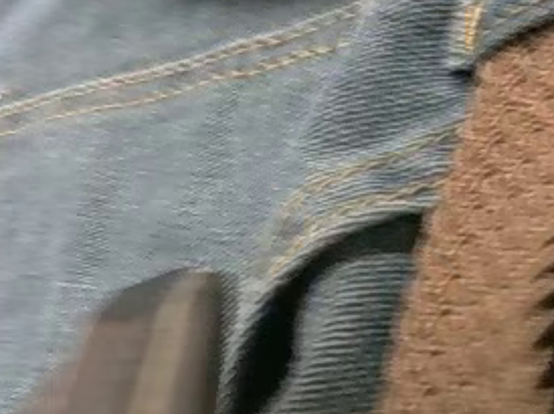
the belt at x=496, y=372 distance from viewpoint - 8.0 cm
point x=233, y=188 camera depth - 14.0 cm
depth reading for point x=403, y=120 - 11.3 cm
